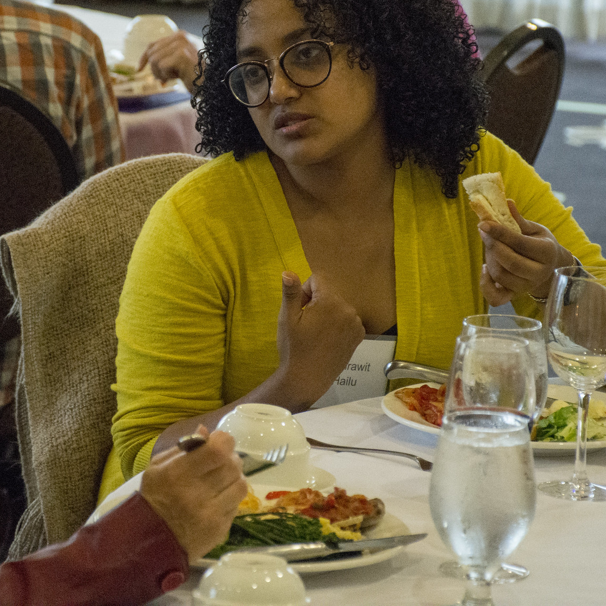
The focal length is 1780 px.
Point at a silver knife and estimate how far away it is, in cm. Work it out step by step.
Location: (331, 547)
Edges: (233, 551), (426, 533)
Size in pixels = √((426 - 233)² + (551 - 533)²) = 194 px
True size ≈ 15.5 cm
Depth = focal length · true size / size in pixels = 1780 · 15.5 / 194 = 142.2 cm
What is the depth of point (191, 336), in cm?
194.4
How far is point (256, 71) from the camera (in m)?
2.037
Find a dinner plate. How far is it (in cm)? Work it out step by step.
Location: (298, 566)
Edges: (106, 499), (404, 547)
Size in pixels = √((404 - 106)² + (547 - 499)²) = 302 px
True size ≈ 25.3 cm
Depth = focal length · true size / size in pixels = 1780 · 25.3 / 302 = 149.1 cm
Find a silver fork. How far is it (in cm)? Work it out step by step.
Location: (370, 450)
Edges: (308, 441), (430, 462)
Size in pixels = √((430 - 308)² + (462 - 441)²) = 124 px
True size ≈ 11.5 cm
Depth = focal length · true size / size in pixels = 1780 · 11.5 / 124 = 165.1 cm
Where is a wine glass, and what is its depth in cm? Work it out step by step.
Location: (541, 382)
Edges: (493, 581), (517, 315)
Size in pixels = √((517 - 493)² + (581 - 315)²) = 267 px
True size ≈ 23.3 cm
Depth = focal length · true size / size in pixels = 1780 · 23.3 / 267 = 155.3 cm
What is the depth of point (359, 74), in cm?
208.3
